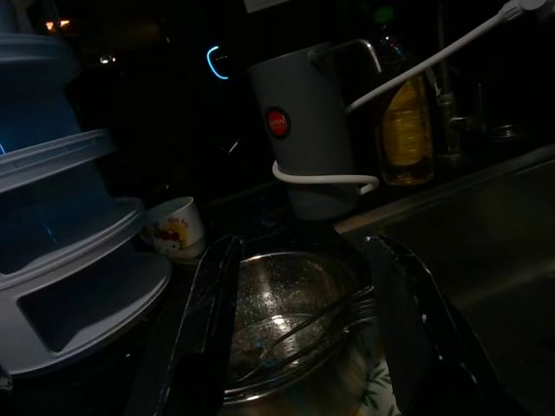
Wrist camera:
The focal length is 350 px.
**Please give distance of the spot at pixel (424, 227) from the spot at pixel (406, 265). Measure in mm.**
around 480 mm

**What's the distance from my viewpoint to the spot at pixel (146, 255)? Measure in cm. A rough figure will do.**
around 53 cm

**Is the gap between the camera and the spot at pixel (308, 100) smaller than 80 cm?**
yes

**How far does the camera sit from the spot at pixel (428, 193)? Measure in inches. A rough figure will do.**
around 21 in

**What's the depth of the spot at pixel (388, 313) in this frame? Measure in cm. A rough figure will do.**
around 8 cm

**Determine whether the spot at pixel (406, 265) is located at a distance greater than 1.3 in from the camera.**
yes

